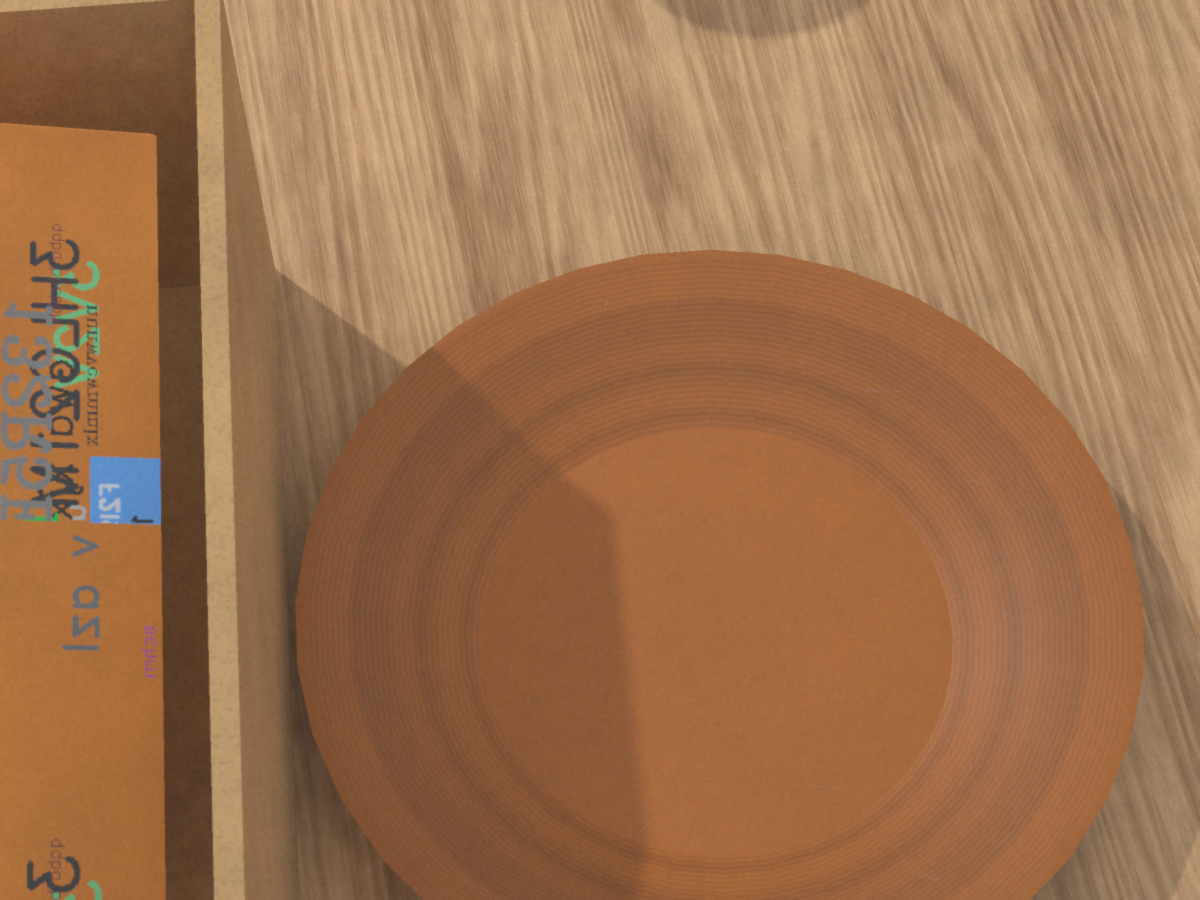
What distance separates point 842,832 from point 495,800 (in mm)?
82

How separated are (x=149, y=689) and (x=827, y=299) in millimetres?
226

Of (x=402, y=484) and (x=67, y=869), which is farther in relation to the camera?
(x=402, y=484)

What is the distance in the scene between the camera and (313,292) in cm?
69.8

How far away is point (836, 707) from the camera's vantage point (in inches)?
24.98

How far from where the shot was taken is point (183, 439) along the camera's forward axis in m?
0.672

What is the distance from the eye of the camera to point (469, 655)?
64.0cm

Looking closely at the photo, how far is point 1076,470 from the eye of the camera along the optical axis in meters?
0.649

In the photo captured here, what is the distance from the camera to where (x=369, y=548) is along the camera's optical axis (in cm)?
64.2

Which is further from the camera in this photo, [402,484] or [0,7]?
[402,484]

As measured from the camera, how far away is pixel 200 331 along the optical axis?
2.258 ft

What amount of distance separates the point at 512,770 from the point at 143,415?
135mm

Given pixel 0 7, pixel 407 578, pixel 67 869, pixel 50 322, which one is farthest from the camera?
pixel 407 578

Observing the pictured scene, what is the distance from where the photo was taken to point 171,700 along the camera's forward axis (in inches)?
25.05

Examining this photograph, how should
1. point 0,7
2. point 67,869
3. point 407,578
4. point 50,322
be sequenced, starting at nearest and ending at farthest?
1. point 67,869
2. point 50,322
3. point 0,7
4. point 407,578

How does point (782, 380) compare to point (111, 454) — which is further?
point (782, 380)

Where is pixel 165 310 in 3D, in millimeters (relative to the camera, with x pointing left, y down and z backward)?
(115, -37, -691)

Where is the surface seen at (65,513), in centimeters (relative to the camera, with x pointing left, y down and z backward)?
(10.9, 1.3, -53.7)

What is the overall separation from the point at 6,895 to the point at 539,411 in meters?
0.211

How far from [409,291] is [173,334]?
0.063 meters

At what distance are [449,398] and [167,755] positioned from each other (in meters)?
0.113

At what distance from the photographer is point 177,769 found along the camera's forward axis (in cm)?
62.7

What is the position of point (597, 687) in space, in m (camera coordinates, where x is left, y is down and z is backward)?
(0.001, 0.058, -0.637)
